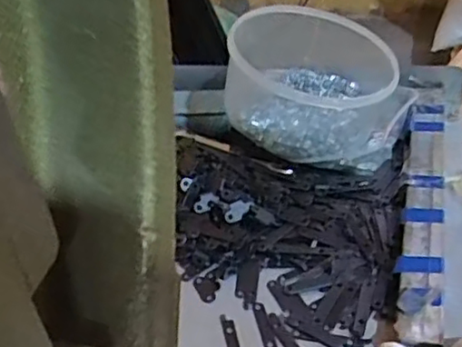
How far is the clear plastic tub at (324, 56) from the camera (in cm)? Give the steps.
Edges: (224, 95), (414, 95)
Physical size ≈ 17.4 cm
Size in the image = 414 - 224 = 190 px
Focal length ≈ 650 px
Depth = focal length · physical size / size in the image = 650 · 17.4 / 190 = 59.5 cm
